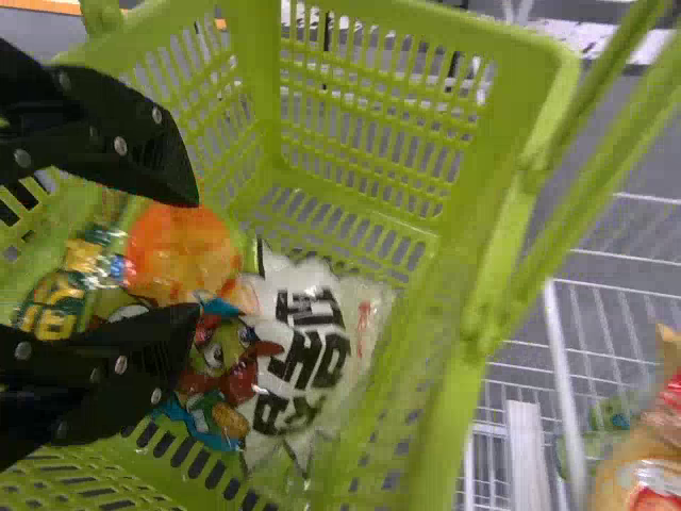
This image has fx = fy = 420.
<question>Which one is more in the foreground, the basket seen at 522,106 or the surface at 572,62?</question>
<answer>The surface at 572,62.</answer>
